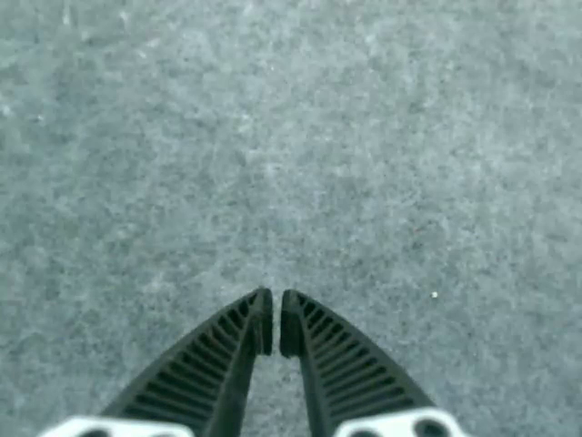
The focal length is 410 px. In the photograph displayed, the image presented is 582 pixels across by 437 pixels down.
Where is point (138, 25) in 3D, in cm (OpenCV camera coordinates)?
(-5.7, -6.7, 14.2)

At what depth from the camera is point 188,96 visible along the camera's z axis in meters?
0.140

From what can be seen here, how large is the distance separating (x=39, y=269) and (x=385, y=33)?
142mm

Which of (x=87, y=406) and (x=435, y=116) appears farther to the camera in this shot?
(x=435, y=116)

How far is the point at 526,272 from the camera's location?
141mm

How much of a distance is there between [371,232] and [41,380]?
0.372 feet

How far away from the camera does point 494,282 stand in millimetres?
140

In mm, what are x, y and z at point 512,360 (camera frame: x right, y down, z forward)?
(70, 47, 137)

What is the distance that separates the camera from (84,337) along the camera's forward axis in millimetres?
128

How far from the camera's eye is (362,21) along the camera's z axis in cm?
15.0

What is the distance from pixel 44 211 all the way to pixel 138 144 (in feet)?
0.119

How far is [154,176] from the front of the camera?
0.135 meters

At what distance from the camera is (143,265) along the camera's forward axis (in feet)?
0.433

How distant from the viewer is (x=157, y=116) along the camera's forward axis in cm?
13.8

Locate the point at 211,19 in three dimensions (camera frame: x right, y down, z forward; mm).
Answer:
(-32, -70, 145)

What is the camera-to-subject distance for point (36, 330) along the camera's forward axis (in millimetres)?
127

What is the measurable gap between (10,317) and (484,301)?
0.499 feet

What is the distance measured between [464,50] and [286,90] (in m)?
0.067

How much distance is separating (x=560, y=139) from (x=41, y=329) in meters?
0.187
